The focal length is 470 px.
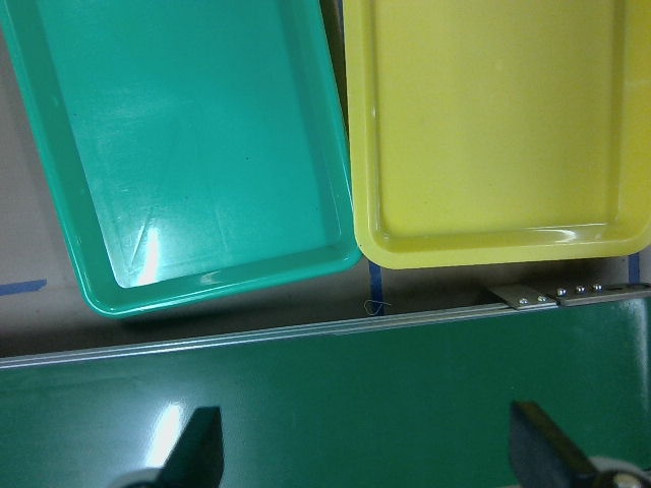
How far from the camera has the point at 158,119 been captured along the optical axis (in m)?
0.405

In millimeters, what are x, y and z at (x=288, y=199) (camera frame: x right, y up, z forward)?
(-35, 39, 417)

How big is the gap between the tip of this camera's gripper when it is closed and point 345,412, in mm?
230

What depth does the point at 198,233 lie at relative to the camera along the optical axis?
422 millimetres

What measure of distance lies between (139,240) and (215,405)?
15.9cm

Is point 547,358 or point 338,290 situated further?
point 338,290

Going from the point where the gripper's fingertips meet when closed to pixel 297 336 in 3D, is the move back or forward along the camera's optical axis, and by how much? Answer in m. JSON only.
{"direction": "forward", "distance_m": 0.209}

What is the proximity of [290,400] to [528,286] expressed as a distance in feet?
0.761

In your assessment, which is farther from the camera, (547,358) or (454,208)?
(454,208)

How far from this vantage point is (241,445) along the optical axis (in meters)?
0.381

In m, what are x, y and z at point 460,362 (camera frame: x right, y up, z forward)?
(0.104, -0.093, 0.371)

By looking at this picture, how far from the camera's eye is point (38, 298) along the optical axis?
434 millimetres

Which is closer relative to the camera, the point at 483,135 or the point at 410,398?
the point at 410,398

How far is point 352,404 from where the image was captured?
0.376 meters

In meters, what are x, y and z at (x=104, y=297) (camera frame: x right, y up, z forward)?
(-0.194, -0.046, 0.411)

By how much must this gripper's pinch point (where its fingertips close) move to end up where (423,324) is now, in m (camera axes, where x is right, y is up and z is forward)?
(0.063, -0.005, 0.206)

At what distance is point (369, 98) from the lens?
38.7 cm

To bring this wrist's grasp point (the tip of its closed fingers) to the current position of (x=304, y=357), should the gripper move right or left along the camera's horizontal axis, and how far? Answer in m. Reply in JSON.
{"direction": "left", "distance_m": 0.030}

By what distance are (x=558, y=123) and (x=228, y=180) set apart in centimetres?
29.1

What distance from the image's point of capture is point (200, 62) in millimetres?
397

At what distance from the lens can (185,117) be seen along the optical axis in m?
0.405

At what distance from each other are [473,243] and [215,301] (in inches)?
9.31

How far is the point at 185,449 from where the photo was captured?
4.64 inches

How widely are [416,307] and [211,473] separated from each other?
327 millimetres

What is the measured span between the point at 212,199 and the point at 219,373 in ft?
0.489
